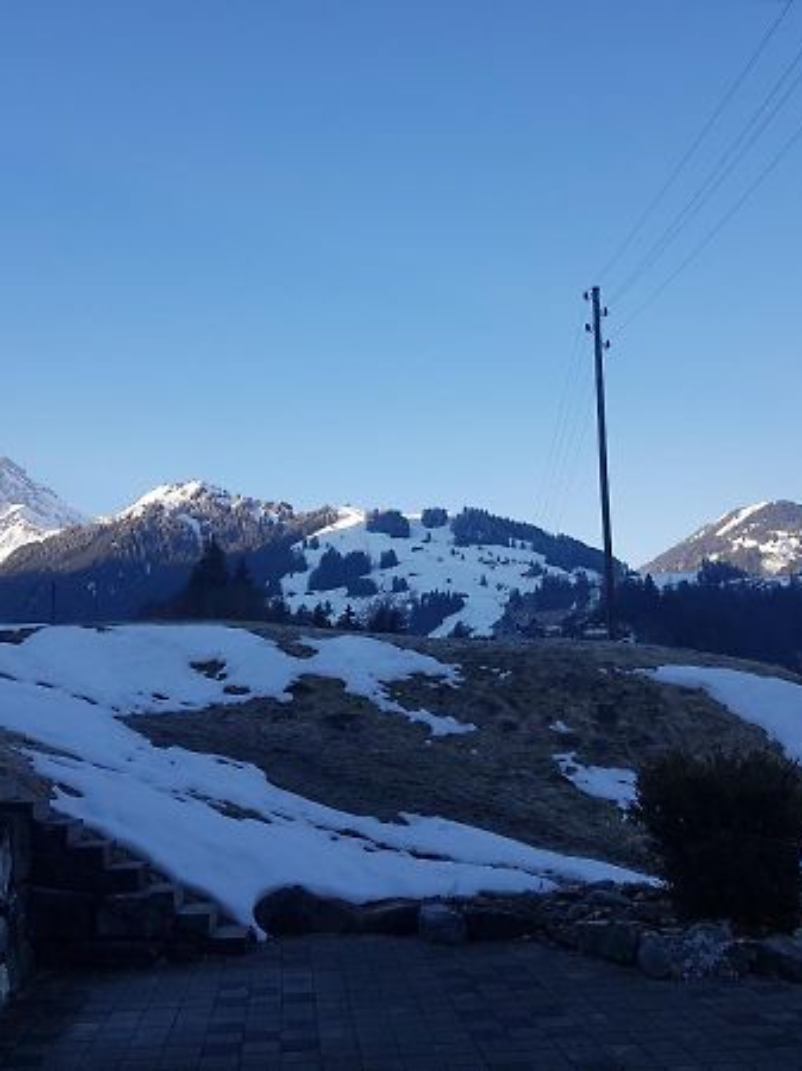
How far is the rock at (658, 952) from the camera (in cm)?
843.8
